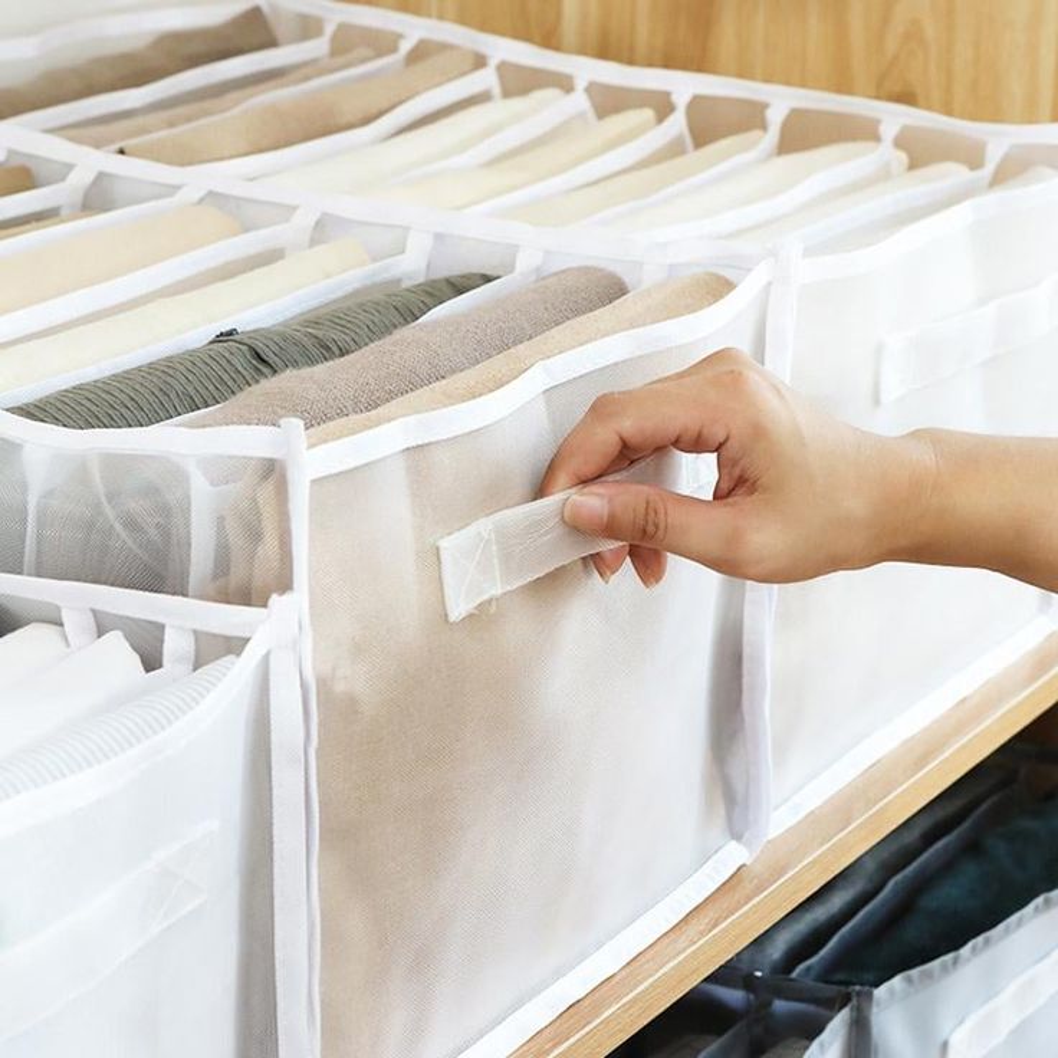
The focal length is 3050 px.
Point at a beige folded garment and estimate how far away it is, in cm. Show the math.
Position in the image: (419, 354)
Edges: (194, 423), (621, 281)
Size in pixels = √((621 - 194)² + (423 - 281)²) = 450 px
Real size ≈ 17.4 cm
Depth = focal length × real size / size in pixels = 3050 × 17.4 / 450 = 117.9 cm
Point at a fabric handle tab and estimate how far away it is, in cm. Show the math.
Position in the image: (544, 535)
Edges: (443, 584), (705, 457)
Size in pixels = √((705 - 443)² + (584 - 457)²) = 291 px
Real size ≈ 10.7 cm
Depth = focal length × real size / size in pixels = 3050 × 10.7 / 291 = 112.1 cm
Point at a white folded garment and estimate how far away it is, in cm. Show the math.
Position in the image: (414, 145)
Edges: (270, 183), (564, 94)
Size in pixels = √((564 - 270)² + (183 - 94)²) = 307 px
Real size ≈ 15.3 cm
Depth = focal length × real size / size in pixels = 3050 × 15.3 / 307 = 152.0 cm
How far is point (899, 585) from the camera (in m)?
1.402
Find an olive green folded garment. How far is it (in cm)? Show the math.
Position in the image: (240, 360)
Edges: (16, 411), (490, 278)
Size in pixels = √((490 - 16)² + (411 - 278)²) = 492 px
Real size ≈ 19.4 cm
Depth = focal length × real size / size in pixels = 3050 × 19.4 / 492 = 120.3 cm
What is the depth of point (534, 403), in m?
1.136
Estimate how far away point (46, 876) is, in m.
0.962
